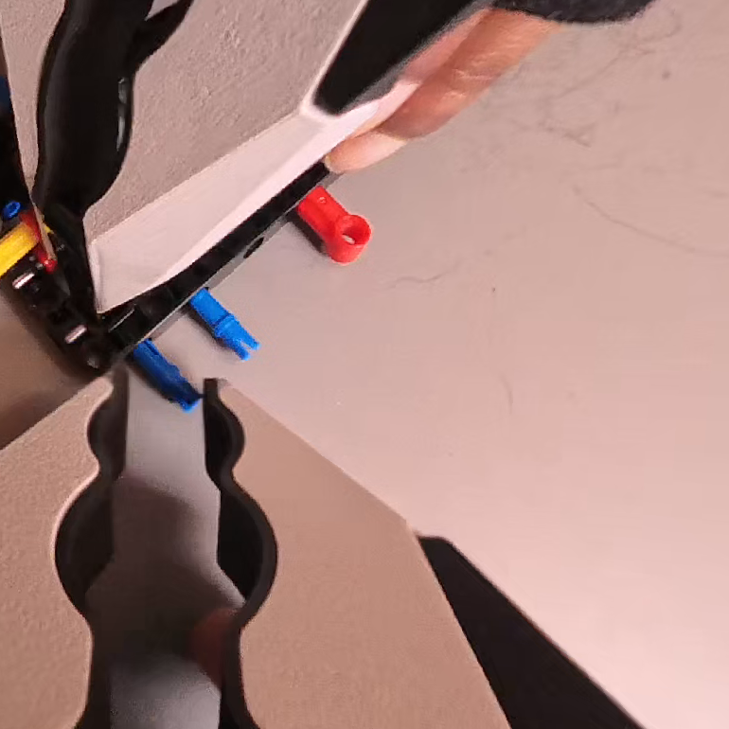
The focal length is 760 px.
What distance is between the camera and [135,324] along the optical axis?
148mm

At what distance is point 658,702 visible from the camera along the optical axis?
0.550 ft

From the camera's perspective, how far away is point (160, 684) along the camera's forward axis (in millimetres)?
139

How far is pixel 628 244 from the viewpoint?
19.7 cm

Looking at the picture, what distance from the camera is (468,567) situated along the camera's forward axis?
9.3 centimetres

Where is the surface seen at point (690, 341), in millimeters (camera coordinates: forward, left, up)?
(194, -67, 3)

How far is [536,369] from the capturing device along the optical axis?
181 mm

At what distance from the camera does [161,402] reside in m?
0.155

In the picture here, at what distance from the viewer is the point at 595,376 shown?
0.185m

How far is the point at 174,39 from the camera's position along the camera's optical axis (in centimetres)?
9.2
